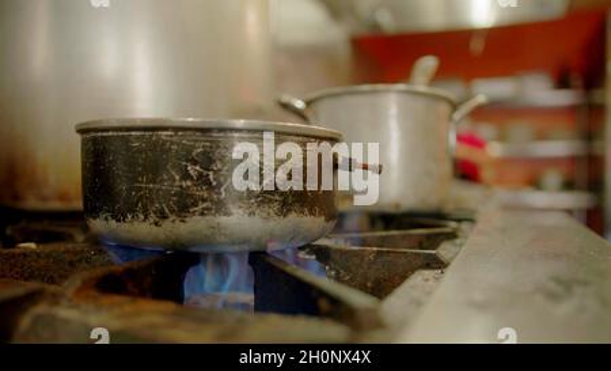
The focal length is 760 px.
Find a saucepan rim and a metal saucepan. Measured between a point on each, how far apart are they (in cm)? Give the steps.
Saucepan rim: at (207, 125), depth: about 68.0 cm
Metal saucepan: at (196, 186), depth: about 68.4 cm
Offset in the image plane: about 5.6 cm
Depth offset = 68.4 - 68.0 = 0.4 cm
Distance = sqrt(offset in the image plane^2 + depth offset^2) = sqrt(5.6^2 + 0.4^2) = 5.6 cm
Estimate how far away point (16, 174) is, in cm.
94.7
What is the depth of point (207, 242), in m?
0.691
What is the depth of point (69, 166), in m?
0.945
